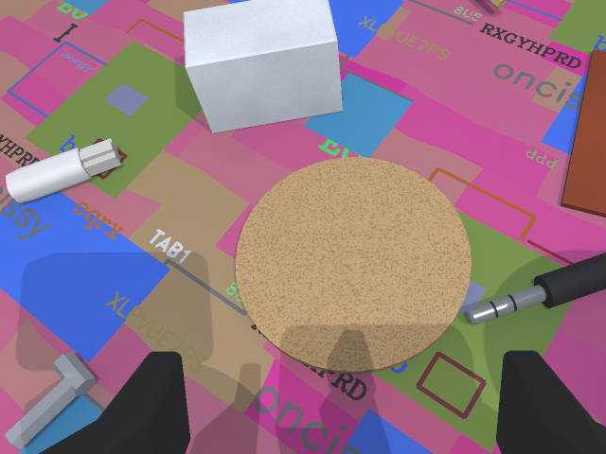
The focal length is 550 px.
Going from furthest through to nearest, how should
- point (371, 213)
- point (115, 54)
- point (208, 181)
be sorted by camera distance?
point (115, 54) > point (208, 181) > point (371, 213)

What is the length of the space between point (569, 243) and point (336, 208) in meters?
0.10

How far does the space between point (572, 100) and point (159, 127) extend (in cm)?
19.6

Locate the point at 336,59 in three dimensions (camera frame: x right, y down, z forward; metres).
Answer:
(0.014, -0.071, 0.231)

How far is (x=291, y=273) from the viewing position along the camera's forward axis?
0.723 ft

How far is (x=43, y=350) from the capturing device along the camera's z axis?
0.727ft

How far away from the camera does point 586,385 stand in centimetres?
19.1

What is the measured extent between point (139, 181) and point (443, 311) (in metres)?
0.15

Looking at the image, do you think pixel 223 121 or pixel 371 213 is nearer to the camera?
pixel 371 213

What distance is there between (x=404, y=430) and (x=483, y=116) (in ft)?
0.47

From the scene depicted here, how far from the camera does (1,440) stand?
20.7 centimetres

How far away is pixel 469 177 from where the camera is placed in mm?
237

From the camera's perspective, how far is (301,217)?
0.762ft

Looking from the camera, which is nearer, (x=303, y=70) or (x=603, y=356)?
(x=603, y=356)

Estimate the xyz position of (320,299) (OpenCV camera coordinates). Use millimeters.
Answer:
(7, 28, 214)

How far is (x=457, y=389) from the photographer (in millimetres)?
196

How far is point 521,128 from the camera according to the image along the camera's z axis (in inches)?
9.68
